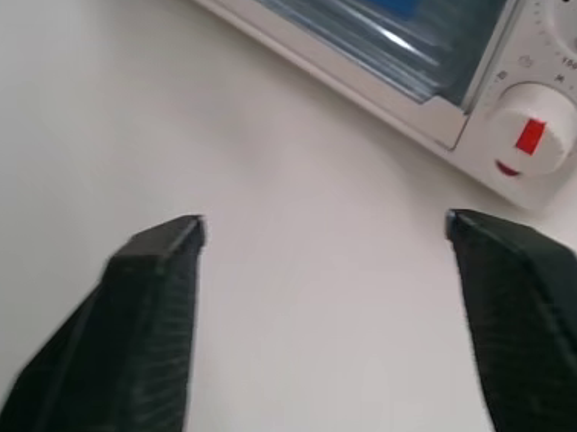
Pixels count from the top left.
Operator: Is the gap between the camera and the point at (x=41, y=368) smaller than 4 cm? Return a boolean.
Robot: False
Operator: in the picture how much farther away the point at (x=386, y=208) is than the point at (x=153, y=351)
Robot: That's about 23.8 cm.
Operator: Determine whether the point at (x=492, y=374) is positioned farther from the camera than the point at (x=412, y=89). Return a boolean.
Robot: False
Operator: Is the point at (x=286, y=180) less than 80 cm from the camera? Return a boolean.
Robot: True
Operator: Depth to the point at (x=539, y=269), please.
Robot: 7.2 cm, roughly.
Operator: Give an estimate of the distance between the point at (x=386, y=208) and the point at (x=286, y=180).
Robot: approx 5.4 cm
Operator: dist the point at (x=539, y=269) to the point at (x=412, y=89)?
Robot: They're about 23.3 cm apart.
